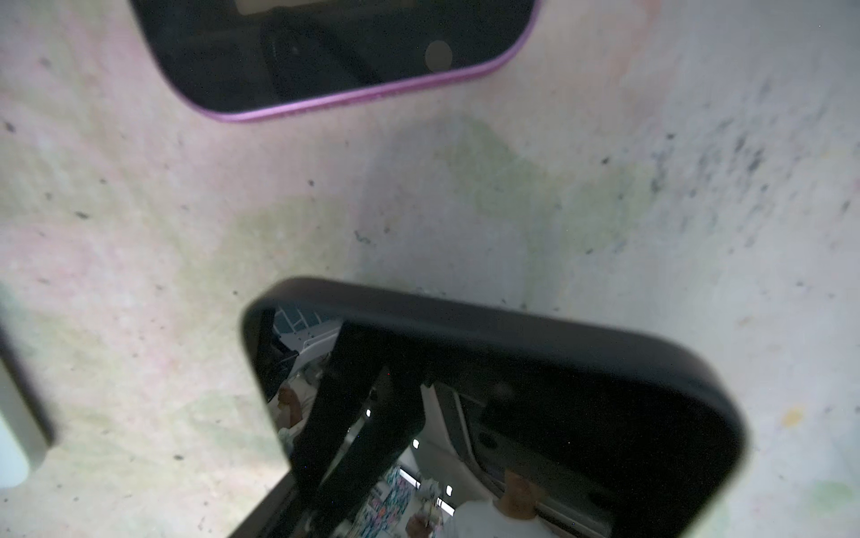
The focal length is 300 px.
To face the purple-edged phone located at (252, 58) head-on, the hand should translate 3.3 cm to the left and 9.7 cm up.
